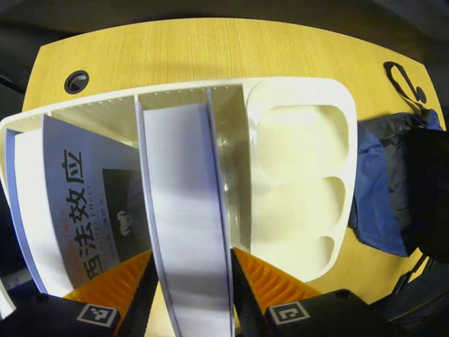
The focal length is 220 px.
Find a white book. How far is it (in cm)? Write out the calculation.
Position in the image: (177, 128)
Endpoints: (148, 228), (225, 218)
Size in the image = √((225 − 148)² + (228 − 218)²) = 78 px
Real size ≈ 3.9 cm
Distance = focal length × real size / size in the image = 220 × 3.9 / 78 = 11.0 cm
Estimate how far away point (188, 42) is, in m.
0.342
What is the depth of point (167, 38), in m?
0.344
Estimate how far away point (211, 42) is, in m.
0.341
